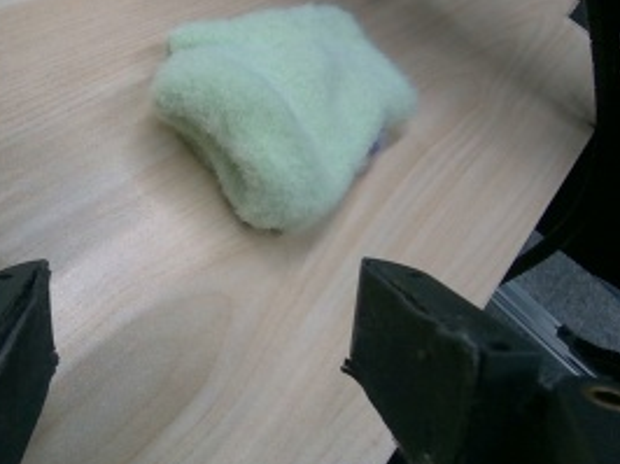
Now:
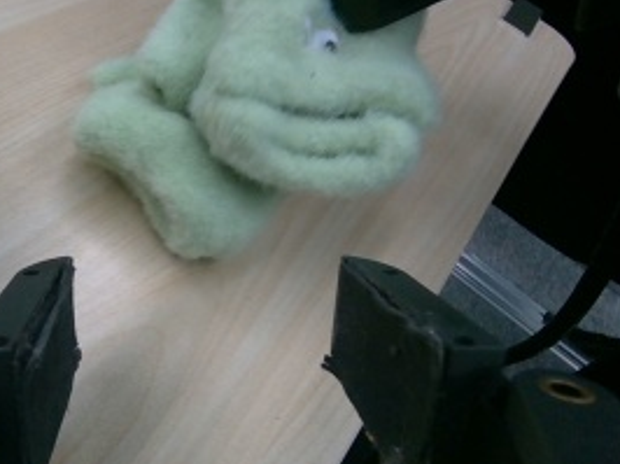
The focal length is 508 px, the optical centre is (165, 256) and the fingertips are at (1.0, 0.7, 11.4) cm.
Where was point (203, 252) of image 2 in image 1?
[277, 223]
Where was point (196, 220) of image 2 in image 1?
[276, 189]
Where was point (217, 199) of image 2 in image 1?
[299, 169]
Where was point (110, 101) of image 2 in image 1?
[194, 62]
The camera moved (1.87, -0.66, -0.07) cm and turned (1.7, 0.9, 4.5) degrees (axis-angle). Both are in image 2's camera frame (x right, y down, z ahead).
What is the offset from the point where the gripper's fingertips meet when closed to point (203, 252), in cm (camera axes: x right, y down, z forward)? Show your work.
Same point in image 1: (277, 223)
Lens distortion: small
Corrected for the turn = (277, 223) rotated by (-1.7, -0.9, -4.5) degrees = (266, 230)
Disparity in x = 266 - 203 = 63 px
Pixels from centre = 266 - 165 = 101 px
Depth = (focal length · move right - pixels from centre · move ahead) / disparity = (508 · 1.87 - 101 · (-0.07)) / 63 = (949.96 - (-7.07)) / 63 = 957.03 / 63 = 15.2 cm
Right of the camera = (x - centre x) · depth / focal length = (203 - 165) · 15.2 / 508 = 1.1 cm
Down from the camera = (y - centre y) · depth / focal length = (252 - 256) · 15.2 / 508 = -0.1 cm
Offset = (right, down, depth) - fingertips = (1.1, -0.1, 15.2) - (1.0, 0.7, 11.4) = (0.1, -0.8, 3.8) cm
Between the fingers? no
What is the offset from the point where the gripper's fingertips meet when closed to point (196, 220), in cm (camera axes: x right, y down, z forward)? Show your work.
Same point in image 1: (276, 189)
Lens distortion: small
Corrected for the turn = (276, 189) rotated by (-1.7, -0.9, -4.5) degrees = (262, 196)
Disparity in x = 262 - 196 = 66 px
Pixels from centre = 262 - 165 = 97 px
Depth = (focal length · move right - pixels from centre · move ahead) / disparity = (508 · 1.87 - 97 · (-0.07)) / 66 = (949.96 - (-6.79)) / 66 = 956.75 / 66 = 14.5 cm
Right of the camera = (x - centre x) · depth / focal length = (196 - 165) · 14.5 / 508 = 0.9 cm
Down from the camera = (y - centre y) · depth / focal length = (220 - 256) · 14.5 / 508 = -1.0 cm
Offset = (right, down, depth) - fingertips = (0.9, -1.0, 14.5) - (1.0, 0.7, 11.4) = (-0.1, -1.7, 3.1) cm
Between the fingers? no
